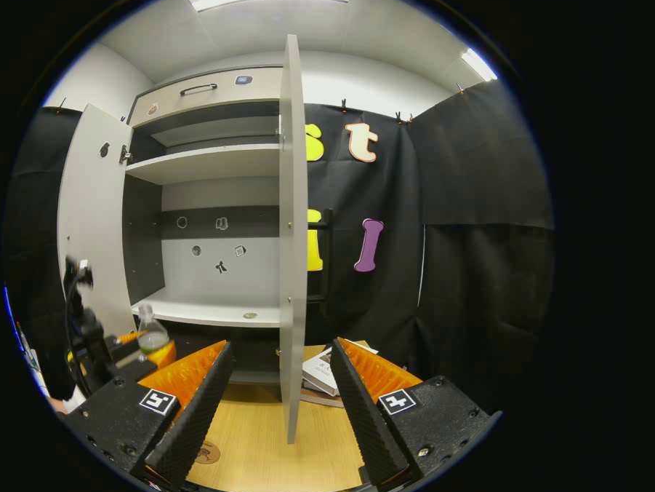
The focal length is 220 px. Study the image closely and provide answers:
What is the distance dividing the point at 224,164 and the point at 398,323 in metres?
1.290

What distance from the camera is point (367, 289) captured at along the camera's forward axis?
3.811 feet

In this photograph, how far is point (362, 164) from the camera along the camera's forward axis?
1.070 metres

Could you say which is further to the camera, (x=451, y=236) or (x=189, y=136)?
(x=451, y=236)

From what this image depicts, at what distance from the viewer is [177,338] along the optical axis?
0.599 metres

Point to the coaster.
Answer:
(208, 452)

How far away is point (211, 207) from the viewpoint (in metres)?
0.738

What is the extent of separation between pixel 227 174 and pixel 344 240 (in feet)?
2.115

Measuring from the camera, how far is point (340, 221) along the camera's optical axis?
1076 mm

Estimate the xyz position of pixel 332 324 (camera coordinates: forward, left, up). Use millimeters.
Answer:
(1132, -42, -480)

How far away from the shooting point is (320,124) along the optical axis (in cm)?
100.0

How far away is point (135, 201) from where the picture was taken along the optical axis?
504mm

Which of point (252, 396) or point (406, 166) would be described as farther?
point (406, 166)

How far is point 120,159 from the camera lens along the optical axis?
0.367 metres

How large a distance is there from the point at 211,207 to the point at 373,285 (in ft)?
2.980

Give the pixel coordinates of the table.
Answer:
(262, 440)

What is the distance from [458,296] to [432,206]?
548 mm

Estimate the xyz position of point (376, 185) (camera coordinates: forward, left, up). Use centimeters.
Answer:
(110.7, -27.3, 36.6)

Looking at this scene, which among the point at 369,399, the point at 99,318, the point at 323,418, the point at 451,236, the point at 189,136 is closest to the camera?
the point at 369,399
